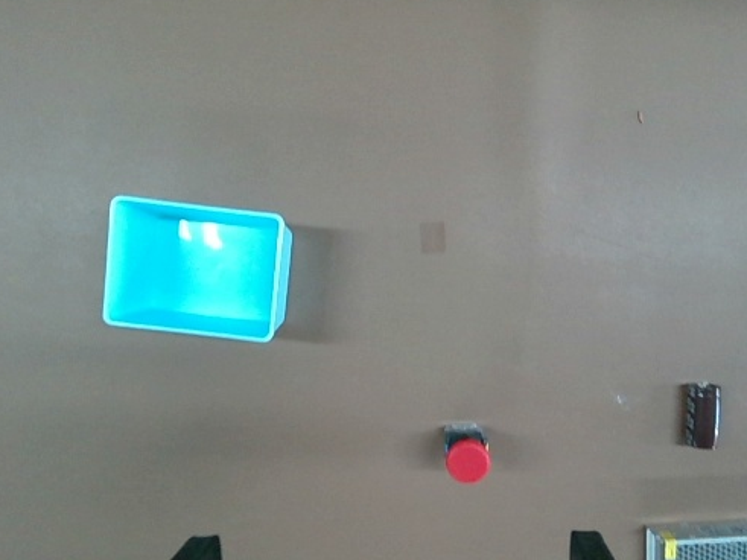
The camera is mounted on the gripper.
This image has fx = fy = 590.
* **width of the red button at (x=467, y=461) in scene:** 3.9 centimetres.
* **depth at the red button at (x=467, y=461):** 51.8 centimetres.
